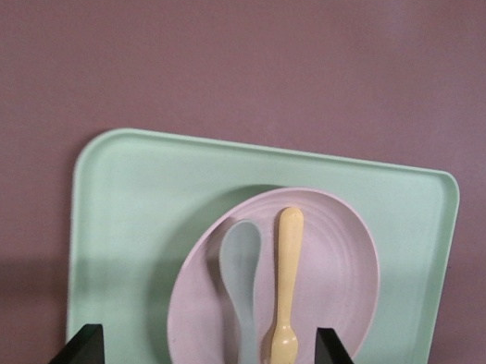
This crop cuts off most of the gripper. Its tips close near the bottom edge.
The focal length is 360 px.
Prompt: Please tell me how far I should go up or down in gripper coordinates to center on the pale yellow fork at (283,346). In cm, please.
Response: 6.6 down

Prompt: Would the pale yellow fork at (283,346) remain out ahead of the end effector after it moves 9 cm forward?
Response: Yes

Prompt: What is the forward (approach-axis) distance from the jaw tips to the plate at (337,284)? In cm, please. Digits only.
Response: 16.2

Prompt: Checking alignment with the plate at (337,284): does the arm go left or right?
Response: right

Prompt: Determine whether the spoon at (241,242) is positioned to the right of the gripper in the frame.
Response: Yes

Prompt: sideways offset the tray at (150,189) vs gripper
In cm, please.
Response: 4.7 left

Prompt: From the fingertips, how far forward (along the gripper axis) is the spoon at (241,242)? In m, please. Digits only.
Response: 0.101

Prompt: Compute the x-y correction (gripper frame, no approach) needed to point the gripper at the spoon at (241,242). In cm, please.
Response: 1.6 right / 3.1 up

